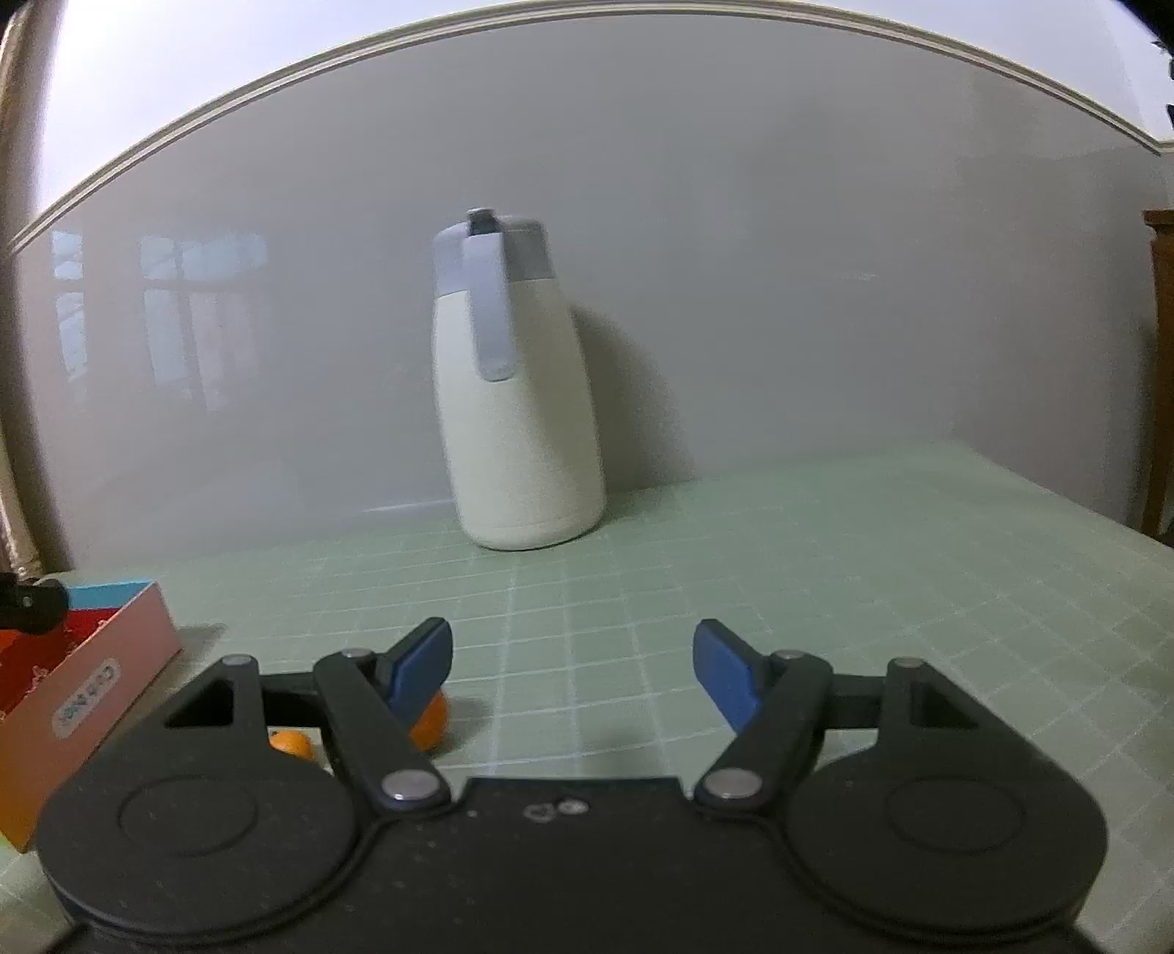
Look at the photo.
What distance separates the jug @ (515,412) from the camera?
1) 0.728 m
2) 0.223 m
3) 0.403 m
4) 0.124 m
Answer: 3)
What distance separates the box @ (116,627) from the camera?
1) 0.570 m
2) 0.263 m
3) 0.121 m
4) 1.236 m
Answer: 2)
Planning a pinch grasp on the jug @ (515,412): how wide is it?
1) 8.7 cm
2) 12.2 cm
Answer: 2)
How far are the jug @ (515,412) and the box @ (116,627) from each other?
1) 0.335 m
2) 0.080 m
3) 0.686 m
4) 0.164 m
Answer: 1)
